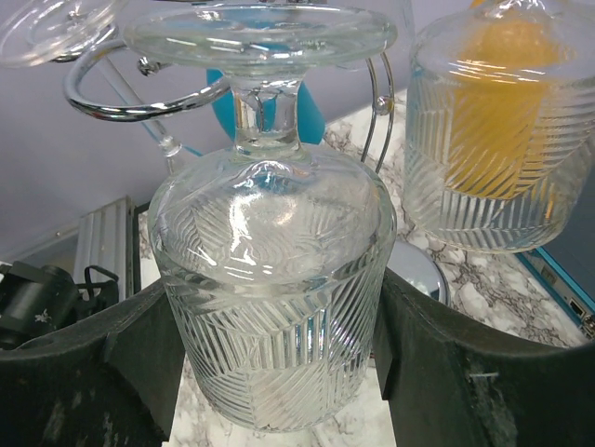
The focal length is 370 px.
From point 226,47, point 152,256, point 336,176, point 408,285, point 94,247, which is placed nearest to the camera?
point 226,47

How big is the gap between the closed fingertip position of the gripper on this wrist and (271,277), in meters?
0.07

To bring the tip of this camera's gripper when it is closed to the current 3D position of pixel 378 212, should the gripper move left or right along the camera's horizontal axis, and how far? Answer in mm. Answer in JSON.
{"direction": "right", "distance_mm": 26}

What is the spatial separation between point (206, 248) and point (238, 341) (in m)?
0.03

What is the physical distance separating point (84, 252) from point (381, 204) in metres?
0.63

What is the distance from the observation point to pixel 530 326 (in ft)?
1.11

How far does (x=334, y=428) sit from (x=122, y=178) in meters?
0.53

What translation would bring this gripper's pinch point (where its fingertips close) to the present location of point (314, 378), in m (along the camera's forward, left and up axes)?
(-0.048, -0.010, -0.023)

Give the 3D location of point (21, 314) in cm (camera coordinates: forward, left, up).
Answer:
(35.2, 27.3, -8.6)

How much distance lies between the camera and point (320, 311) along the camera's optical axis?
87mm

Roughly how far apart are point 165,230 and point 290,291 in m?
0.03

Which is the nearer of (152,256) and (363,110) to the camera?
(152,256)

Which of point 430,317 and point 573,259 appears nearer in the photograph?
point 430,317

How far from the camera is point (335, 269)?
8.2cm

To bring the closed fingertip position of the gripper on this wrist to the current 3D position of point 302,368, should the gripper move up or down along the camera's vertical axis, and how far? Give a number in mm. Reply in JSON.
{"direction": "down", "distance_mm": 18}

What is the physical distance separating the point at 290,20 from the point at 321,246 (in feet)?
0.16

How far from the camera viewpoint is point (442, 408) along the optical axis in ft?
0.26

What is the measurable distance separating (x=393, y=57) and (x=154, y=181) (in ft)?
1.58

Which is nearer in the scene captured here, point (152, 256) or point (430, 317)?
point (430, 317)

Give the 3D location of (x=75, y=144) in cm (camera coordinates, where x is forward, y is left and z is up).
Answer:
(56.9, 35.4, 12.8)

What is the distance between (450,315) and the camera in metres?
0.09

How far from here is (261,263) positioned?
79 mm

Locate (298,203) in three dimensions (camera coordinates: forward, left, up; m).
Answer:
(0.083, 0.000, 0.005)

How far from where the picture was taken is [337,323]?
9.3 centimetres

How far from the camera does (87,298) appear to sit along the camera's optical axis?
1.694ft

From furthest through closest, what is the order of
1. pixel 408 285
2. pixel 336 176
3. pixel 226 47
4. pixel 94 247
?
pixel 94 247, pixel 408 285, pixel 336 176, pixel 226 47

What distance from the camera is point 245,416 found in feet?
0.36
